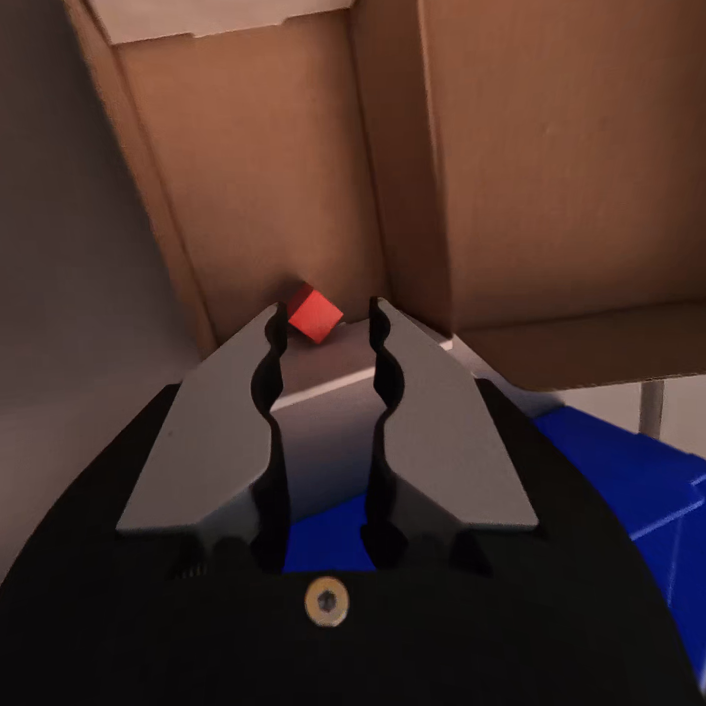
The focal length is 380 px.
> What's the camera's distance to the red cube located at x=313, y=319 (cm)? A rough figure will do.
18 cm
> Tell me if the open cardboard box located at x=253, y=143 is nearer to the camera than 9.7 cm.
nope
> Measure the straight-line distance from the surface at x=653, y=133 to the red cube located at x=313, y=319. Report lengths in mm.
145 mm
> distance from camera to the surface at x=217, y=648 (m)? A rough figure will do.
0.05 m
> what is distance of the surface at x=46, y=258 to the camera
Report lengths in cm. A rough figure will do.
15 cm
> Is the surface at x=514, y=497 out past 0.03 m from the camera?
yep
